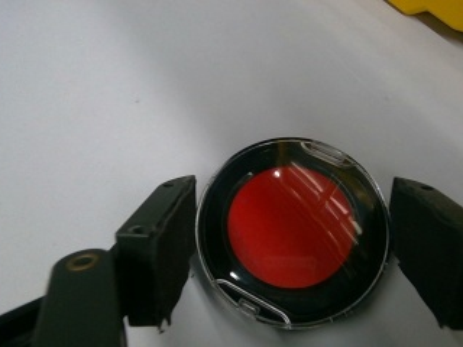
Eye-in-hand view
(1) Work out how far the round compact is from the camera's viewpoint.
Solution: 101 mm
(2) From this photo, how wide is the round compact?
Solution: 52 mm
